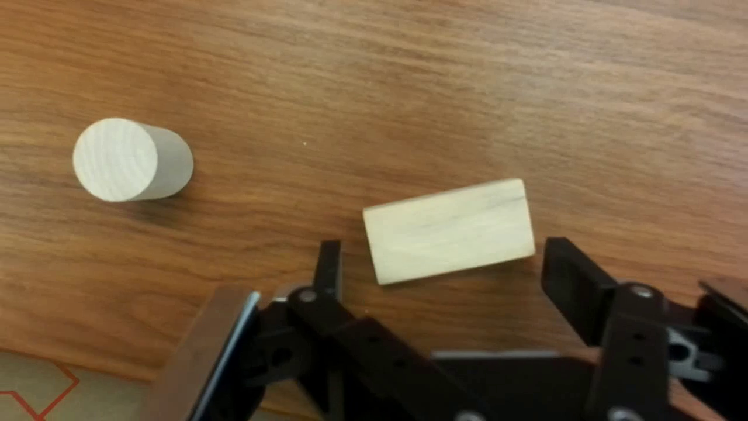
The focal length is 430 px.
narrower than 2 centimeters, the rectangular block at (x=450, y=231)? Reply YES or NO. NO
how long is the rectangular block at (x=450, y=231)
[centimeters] about 6.3 centimeters
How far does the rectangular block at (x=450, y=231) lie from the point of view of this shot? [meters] about 0.166 meters
